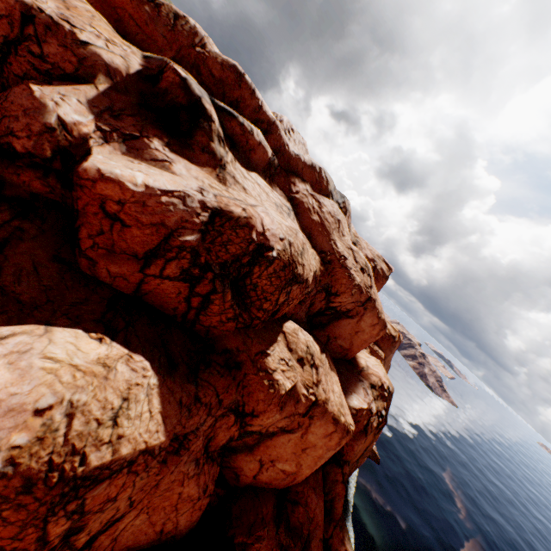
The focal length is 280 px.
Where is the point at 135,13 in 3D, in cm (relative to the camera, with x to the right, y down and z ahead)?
(-1206, -2260, 2375)

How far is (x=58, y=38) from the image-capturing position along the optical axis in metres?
17.2

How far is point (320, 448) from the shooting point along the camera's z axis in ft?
83.0

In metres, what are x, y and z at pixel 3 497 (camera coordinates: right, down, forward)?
(-8.70, 7.10, 8.83)

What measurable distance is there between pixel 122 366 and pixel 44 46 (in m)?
20.2

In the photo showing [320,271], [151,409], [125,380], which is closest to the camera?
[125,380]

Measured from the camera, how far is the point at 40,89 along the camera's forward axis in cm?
1534

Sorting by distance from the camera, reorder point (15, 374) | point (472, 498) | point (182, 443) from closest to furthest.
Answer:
point (15, 374), point (182, 443), point (472, 498)

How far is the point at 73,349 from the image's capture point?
38.3ft

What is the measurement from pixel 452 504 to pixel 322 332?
184 ft

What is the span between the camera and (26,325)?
11.4m

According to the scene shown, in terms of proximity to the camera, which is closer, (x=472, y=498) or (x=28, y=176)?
(x=28, y=176)

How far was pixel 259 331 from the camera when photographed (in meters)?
21.5

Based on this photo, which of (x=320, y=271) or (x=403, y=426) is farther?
(x=403, y=426)

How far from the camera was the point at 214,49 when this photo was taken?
27797 mm

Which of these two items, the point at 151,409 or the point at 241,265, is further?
the point at 241,265

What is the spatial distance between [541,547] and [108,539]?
11018cm

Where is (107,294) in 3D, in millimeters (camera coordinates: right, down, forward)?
(-9336, 1074, 15281)

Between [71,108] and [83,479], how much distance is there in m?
18.6

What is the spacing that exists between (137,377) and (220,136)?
1917 centimetres

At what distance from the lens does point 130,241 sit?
15.7 meters

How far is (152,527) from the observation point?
57.7ft

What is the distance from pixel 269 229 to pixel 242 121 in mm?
11760
